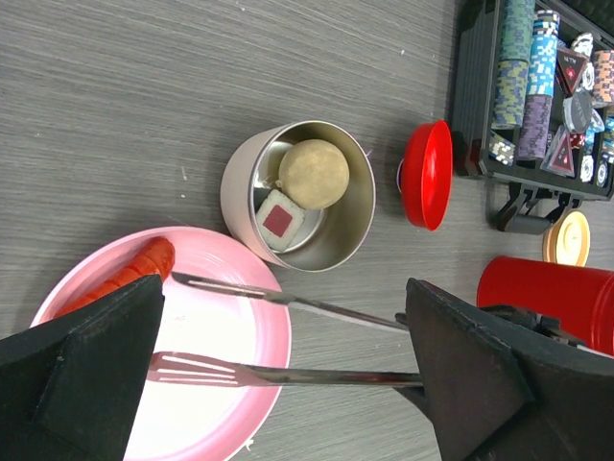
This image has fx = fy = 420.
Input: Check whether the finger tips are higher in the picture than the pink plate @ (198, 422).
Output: Yes
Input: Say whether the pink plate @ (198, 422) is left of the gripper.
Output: Yes
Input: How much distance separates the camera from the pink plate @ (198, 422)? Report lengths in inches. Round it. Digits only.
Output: 13
